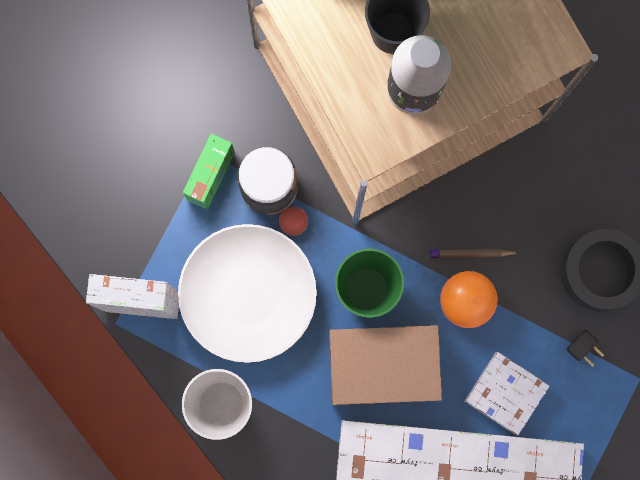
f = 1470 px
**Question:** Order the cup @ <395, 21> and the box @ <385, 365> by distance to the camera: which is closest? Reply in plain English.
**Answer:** Looks like the cup.

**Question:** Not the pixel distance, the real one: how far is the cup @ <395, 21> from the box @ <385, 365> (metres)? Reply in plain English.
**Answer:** Approximately 0.48 metres.

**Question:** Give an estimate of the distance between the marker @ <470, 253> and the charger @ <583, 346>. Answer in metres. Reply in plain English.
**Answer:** approx 0.20 metres

